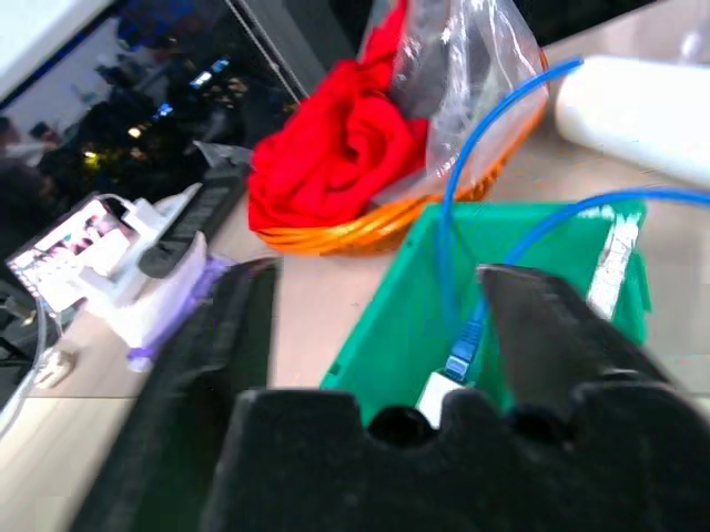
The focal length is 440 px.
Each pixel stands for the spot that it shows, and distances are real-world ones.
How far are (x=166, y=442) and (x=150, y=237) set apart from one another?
2.058ft

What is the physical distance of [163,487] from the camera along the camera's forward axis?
0.061 metres

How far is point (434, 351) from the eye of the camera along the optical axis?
244 millimetres

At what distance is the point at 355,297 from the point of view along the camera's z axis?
1.212ft

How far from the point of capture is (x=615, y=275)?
16.9cm

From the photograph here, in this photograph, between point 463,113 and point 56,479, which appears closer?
point 463,113

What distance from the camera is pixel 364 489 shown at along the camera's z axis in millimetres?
47

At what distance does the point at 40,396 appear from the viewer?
22.39 inches

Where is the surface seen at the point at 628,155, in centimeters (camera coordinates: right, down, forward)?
(16.8, -6.5, 26.1)

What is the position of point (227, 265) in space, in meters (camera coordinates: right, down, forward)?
(-0.125, 0.002, 0.454)

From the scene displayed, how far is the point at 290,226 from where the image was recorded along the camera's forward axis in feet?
1.116

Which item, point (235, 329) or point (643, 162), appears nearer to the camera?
point (235, 329)

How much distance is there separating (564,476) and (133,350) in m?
0.433

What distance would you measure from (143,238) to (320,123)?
1.302 ft

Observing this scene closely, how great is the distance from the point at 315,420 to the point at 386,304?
0.171 meters

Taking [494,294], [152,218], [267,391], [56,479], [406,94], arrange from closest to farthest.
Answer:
1. [267,391]
2. [494,294]
3. [406,94]
4. [56,479]
5. [152,218]

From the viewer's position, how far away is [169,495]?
62 millimetres

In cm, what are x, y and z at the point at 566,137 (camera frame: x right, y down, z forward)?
(15.5, -9.0, 31.1)

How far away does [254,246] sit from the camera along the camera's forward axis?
522 mm

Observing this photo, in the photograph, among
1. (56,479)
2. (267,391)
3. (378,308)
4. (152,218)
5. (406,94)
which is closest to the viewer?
(267,391)

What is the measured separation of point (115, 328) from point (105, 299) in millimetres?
216

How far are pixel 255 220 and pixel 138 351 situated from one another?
16.9 cm

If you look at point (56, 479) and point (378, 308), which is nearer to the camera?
point (378, 308)
